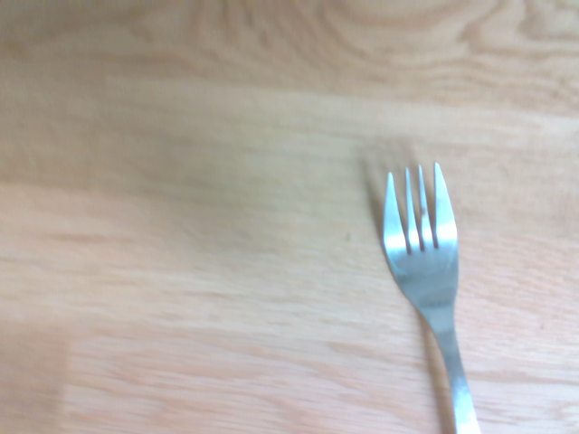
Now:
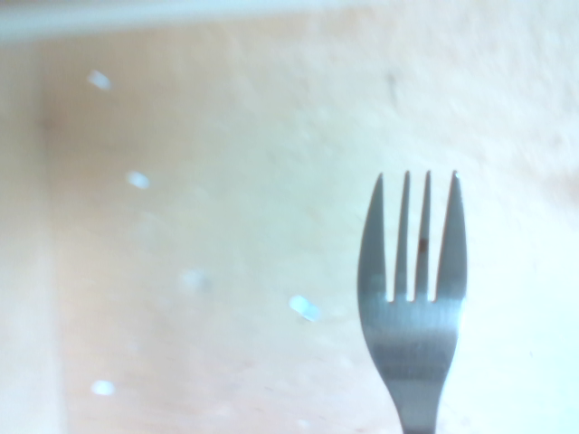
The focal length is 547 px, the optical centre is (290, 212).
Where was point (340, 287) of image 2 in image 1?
out of view
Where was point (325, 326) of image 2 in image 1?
out of view
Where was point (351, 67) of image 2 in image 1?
out of view
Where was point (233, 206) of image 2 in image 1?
out of view
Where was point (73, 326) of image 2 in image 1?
out of view
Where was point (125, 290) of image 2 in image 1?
out of view
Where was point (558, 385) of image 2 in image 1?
out of view
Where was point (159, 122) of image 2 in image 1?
out of view
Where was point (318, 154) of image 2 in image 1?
out of view
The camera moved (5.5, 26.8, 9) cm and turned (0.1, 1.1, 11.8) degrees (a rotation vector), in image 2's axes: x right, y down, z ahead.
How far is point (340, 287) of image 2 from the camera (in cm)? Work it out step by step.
Match in image 1: out of view, so can't triangulate
Depth by eye ≈ 31.5 cm
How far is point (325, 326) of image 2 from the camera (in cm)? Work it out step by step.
Match in image 1: out of view, so can't triangulate
Depth by eye ≈ 31.4 cm
